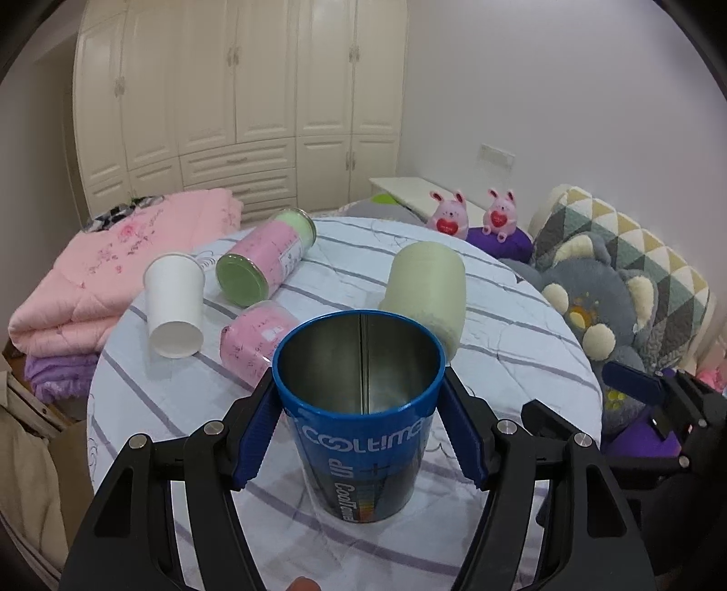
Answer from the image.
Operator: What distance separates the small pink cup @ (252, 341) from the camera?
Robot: ~17.5 centimeters
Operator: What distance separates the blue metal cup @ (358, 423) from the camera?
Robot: ~7.9 centimeters
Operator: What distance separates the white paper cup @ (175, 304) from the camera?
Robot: ~20.5 centimeters
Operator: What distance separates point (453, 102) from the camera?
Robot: ~123.9 centimeters
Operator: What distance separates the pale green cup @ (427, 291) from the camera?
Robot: ~21.5 centimeters
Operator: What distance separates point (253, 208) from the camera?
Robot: ~176.8 centimeters
